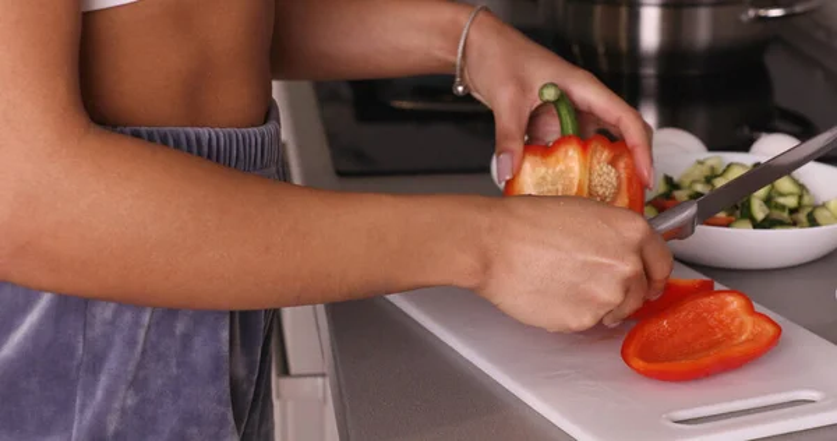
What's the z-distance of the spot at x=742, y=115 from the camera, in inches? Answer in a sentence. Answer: The spot at x=742, y=115 sits about 58.2 inches away.
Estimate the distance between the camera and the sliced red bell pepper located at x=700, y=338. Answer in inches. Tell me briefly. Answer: About 42.2 inches.
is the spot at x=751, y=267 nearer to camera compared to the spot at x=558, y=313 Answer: No.
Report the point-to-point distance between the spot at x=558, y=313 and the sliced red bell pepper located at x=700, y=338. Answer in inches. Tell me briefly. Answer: Roughly 4.4 inches.
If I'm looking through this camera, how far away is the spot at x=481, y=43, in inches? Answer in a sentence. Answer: It's roughly 47.5 inches from the lens.
